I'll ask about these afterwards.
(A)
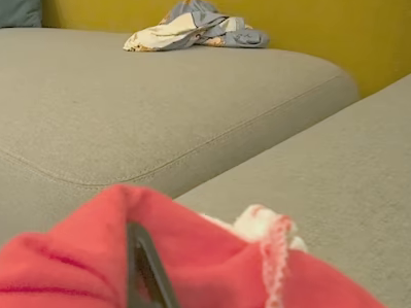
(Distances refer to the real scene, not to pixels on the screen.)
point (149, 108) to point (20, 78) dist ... 315 millimeters
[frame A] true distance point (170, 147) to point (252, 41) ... 347 millimeters
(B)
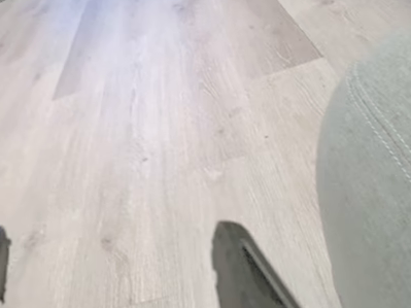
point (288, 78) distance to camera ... 1151 millimeters
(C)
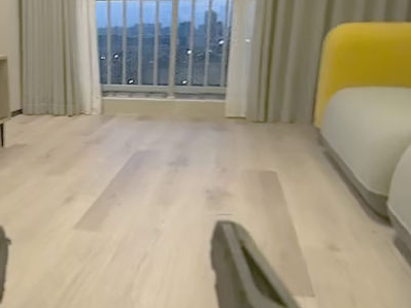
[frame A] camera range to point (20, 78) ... 852 millimeters
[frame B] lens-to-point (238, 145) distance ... 998 millimeters
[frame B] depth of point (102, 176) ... 1042 millimeters
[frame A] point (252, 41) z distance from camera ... 871 millimeters
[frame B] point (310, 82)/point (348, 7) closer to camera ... Point (310, 82)
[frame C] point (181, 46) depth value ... 3899 millimeters
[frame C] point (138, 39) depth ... 3895 millimeters
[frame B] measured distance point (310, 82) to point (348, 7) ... 368 millimeters
